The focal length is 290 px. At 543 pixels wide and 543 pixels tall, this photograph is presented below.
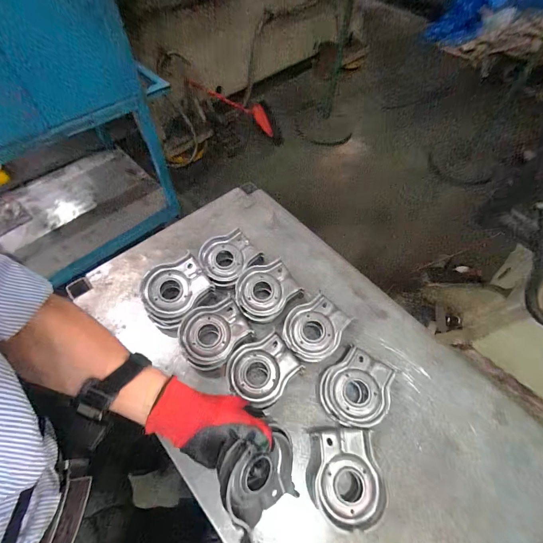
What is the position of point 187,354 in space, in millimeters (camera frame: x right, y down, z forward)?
(-154, 151, 528)

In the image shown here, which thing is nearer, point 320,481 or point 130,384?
point 130,384

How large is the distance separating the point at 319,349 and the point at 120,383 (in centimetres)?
32.9

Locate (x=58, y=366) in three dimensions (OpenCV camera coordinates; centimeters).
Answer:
(-22.4, 9.9, 30.4)

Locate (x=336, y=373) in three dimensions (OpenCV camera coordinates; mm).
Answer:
(116, 181, 514)

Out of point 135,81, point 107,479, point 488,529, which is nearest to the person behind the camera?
point 107,479

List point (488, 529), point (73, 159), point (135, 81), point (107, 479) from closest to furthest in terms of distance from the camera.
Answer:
1. point (107, 479)
2. point (488, 529)
3. point (135, 81)
4. point (73, 159)

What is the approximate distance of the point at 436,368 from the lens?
553mm

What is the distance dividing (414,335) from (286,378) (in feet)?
0.93

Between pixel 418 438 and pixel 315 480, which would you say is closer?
pixel 315 480

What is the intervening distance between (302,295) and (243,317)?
13.0 cm

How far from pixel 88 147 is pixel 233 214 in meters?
1.36

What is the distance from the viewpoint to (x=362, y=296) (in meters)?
0.62

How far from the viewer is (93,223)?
150.7 cm

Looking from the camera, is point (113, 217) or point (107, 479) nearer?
point (107, 479)

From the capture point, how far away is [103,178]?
1564 mm

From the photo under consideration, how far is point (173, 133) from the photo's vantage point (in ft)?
6.47

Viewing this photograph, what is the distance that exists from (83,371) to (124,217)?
141.6 centimetres

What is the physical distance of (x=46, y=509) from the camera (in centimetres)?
29.8

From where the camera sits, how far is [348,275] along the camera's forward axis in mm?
646

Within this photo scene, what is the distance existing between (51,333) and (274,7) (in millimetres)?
2125

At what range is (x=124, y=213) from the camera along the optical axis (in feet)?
5.07

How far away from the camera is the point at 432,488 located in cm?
46.0
